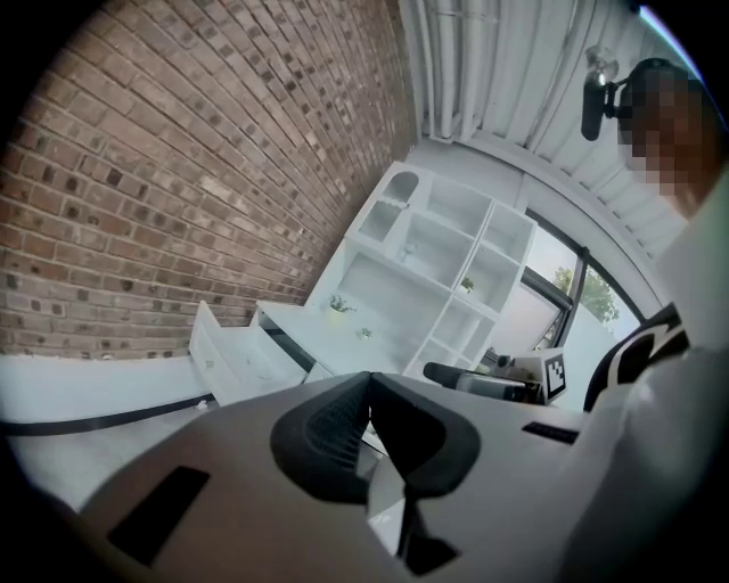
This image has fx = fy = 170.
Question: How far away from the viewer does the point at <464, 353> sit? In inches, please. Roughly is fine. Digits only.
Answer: 37

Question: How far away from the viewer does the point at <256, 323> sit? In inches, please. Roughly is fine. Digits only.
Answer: 29

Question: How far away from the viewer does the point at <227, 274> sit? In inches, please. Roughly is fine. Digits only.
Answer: 25

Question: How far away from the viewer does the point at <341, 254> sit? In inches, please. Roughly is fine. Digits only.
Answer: 43

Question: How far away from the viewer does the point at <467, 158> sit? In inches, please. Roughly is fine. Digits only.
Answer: 49

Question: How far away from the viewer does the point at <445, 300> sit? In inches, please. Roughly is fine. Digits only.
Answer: 42

